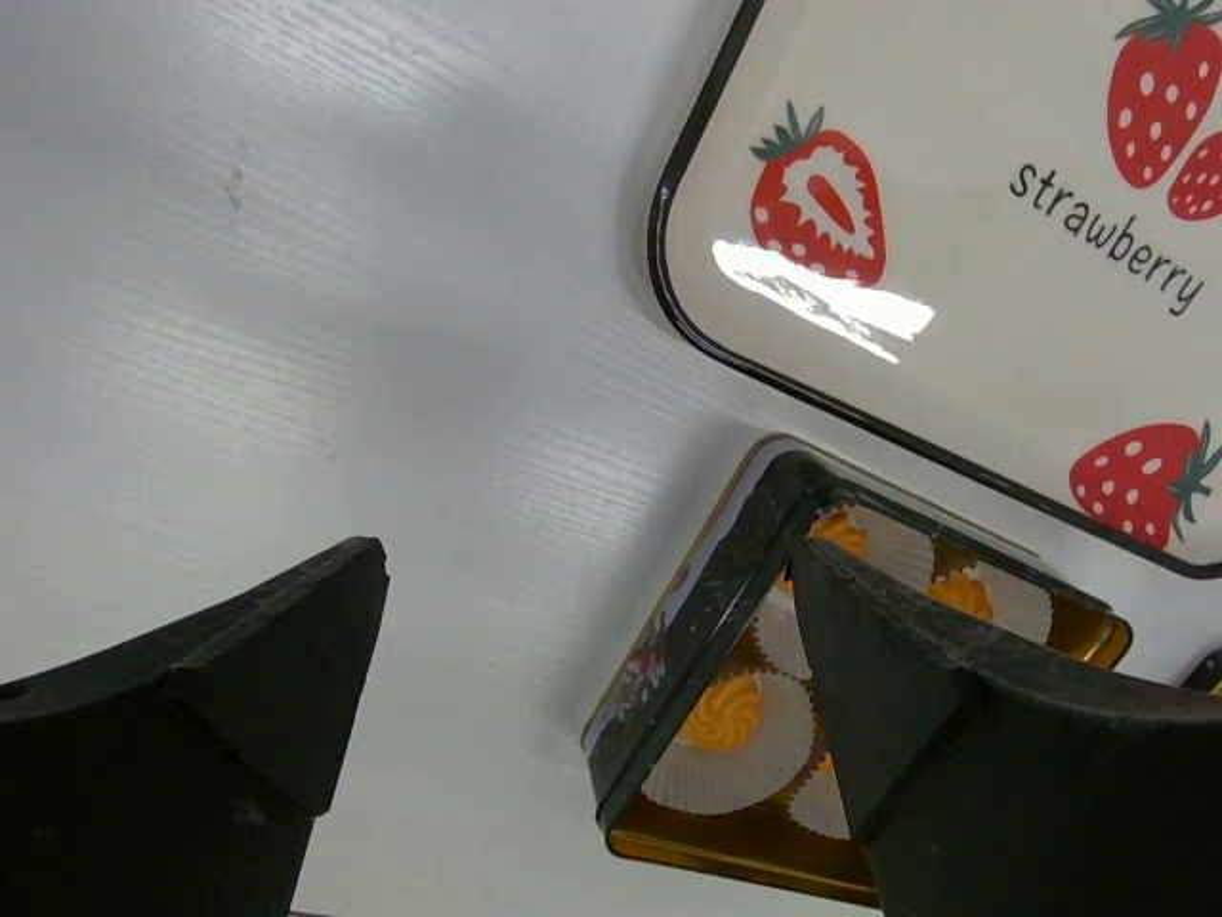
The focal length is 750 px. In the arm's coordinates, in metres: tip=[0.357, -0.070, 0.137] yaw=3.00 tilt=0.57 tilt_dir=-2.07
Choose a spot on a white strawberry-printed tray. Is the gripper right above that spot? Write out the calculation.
White strawberry-printed tray: pixel (936, 211)
Going straight down, the gripper lands at: (524, 394)
Offset right in the image ≈ 0.149 m
Offset up in the image ≈ 0.060 m
Image right, in the arm's axes = (cos(yaw), sin(yaw)) = (cos(3.00), sin(3.00)) = (-0.990, 0.141)
Image up, in the arm's axes = (-sin(yaw), cos(yaw)) = (-0.141, -0.990)
Move = offset right × image right + offset up × image up = 0.149 × (-0.990, 0.141) + 0.060 × (-0.141, -0.990) = (-0.156, -0.038) m
New position = tip + move = (0.357, -0.070) + (-0.156, -0.038) = (0.201, -0.108) m
Length of the move = √((-0.156)² + (-0.038)²) = 0.161 m
Lined up (within 0.02 m)? 0.161 ≥ 0.02, so no
